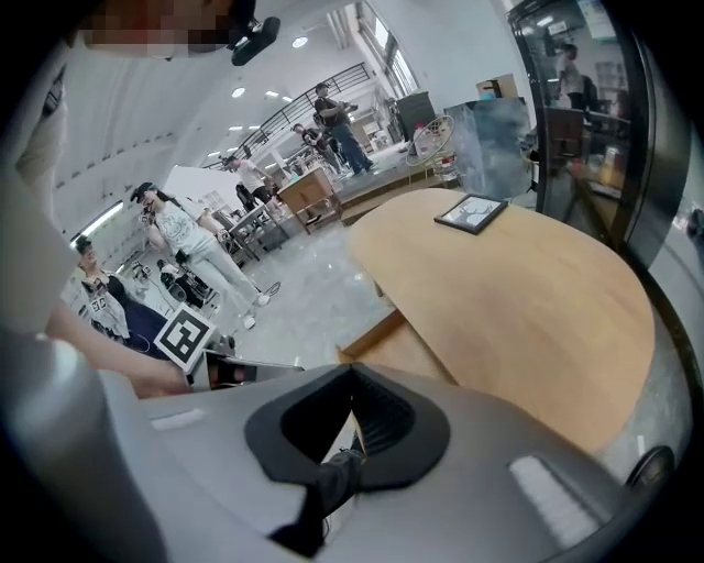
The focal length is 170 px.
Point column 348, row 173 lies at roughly 327.7 centimeters from the camera.
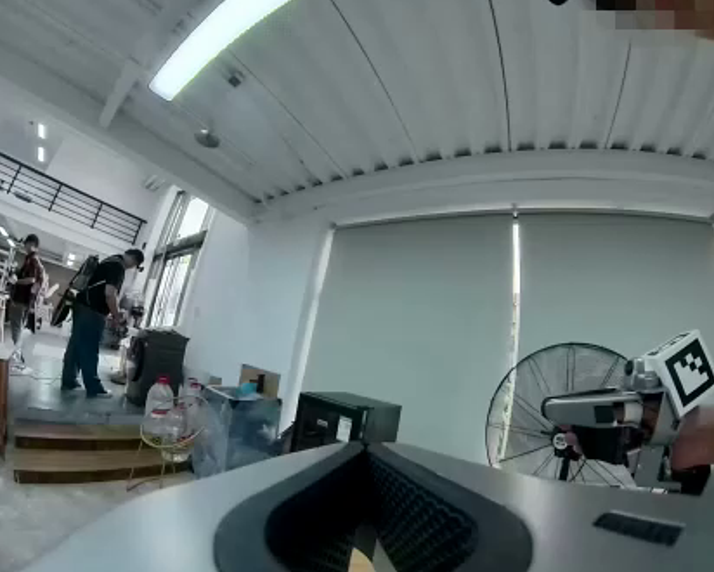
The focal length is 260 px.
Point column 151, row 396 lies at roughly 198.3 centimeters from the camera.
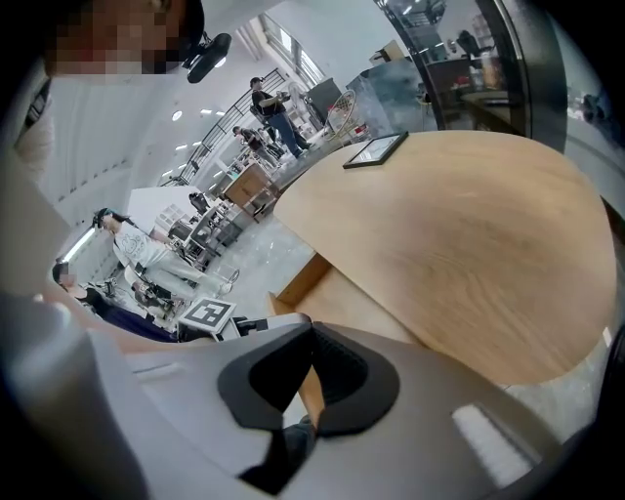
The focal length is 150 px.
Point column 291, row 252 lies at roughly 124.9 centimeters from the camera.
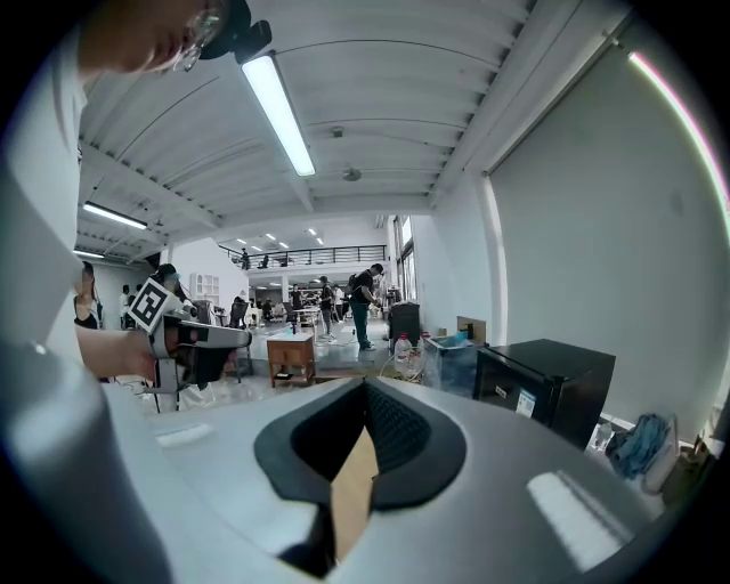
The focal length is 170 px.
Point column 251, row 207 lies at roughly 241.9 centimeters from the camera.
